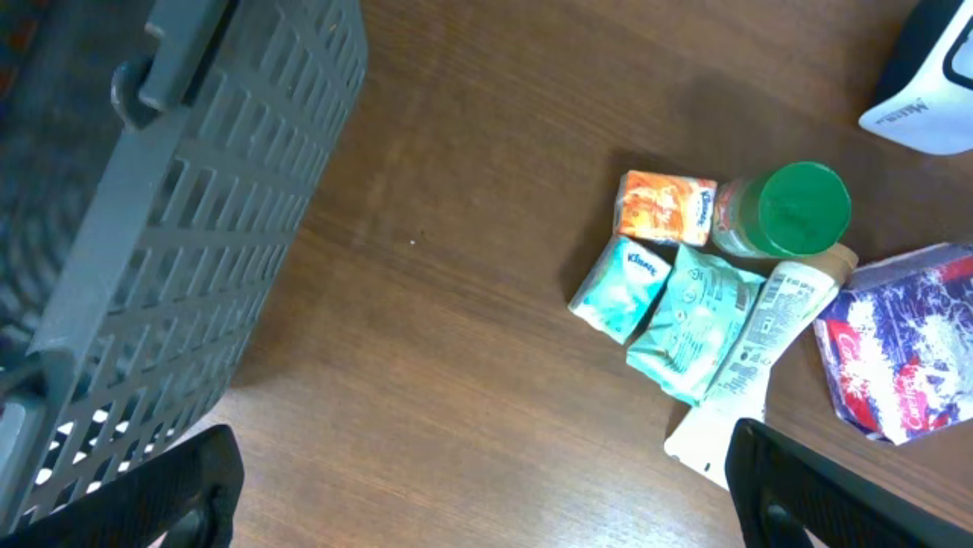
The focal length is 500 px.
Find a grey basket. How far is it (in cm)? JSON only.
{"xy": [234, 111], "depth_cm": 20.6}
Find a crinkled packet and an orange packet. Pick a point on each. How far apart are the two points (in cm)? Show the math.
Crinkled packet: pixel (624, 283), depth ≈ 39.0 cm
Orange packet: pixel (663, 204), depth ≈ 39.3 cm
Gap across the image ≈ 7.1 cm
Depth gap = 39.3 - 39.0 = 0.3 cm
Straight-line distance = √(gap across the image² + depth gap²) = √(7.1² + 0.3²) = 7.1 cm
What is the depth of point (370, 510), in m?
0.425
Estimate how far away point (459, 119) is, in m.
0.415
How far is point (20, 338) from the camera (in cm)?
39.5
